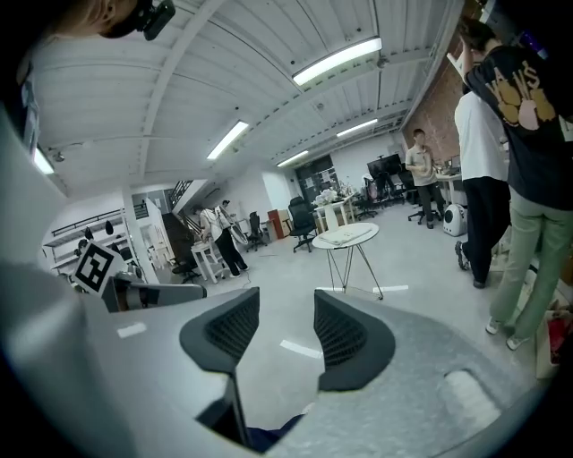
further back: point (x=238, y=189) or point (x=356, y=204): Point (x=238, y=189)
distance between point (x=215, y=287) and point (x=234, y=280): 0.37 metres
point (x=307, y=229) z-depth: 2.62 metres
point (x=215, y=287) camera depth: 2.14 metres
camera-to-point (x=198, y=112) distance: 1.56 metres
point (x=396, y=301) range from camera: 0.83 metres
point (x=234, y=280) observed depth: 2.26 metres
3D distance between point (x=396, y=301) and point (x=198, y=112): 3.39 metres
